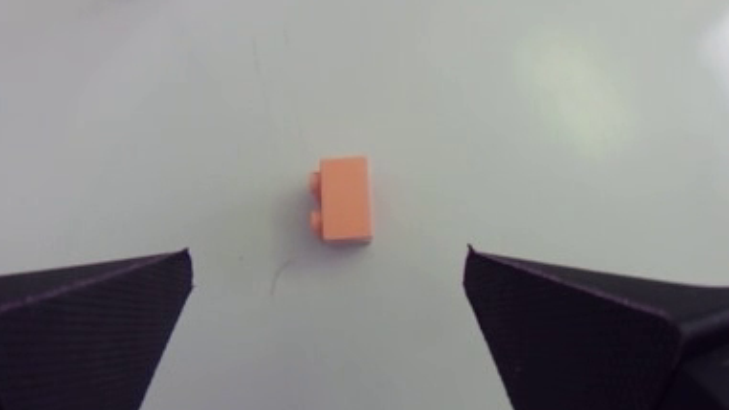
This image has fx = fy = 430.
Prompt: What does the orange brick near 345,200 measure across, in inches?
Response: 0.8 inches

Prompt: Estimate the camera's range to the orange brick near 345,200.
a. 6.5 inches b. 4.4 inches
Response: a.

Prompt: Length of the orange brick near 345,200?
a. 1.3 inches b. 0.1 inches c. 0.3 inches d. 0.6 inches
Response: a.

